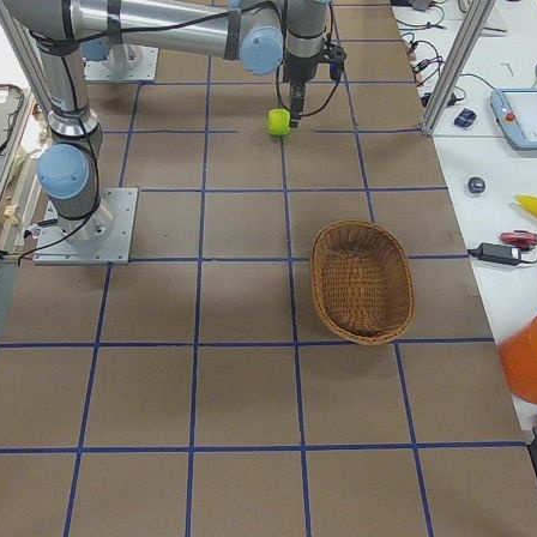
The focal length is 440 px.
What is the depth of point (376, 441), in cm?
94.9
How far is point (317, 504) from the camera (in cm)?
89.1
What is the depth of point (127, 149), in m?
1.39
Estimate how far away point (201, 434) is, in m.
0.96
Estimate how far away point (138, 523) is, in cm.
88.0
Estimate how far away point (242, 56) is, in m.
0.78
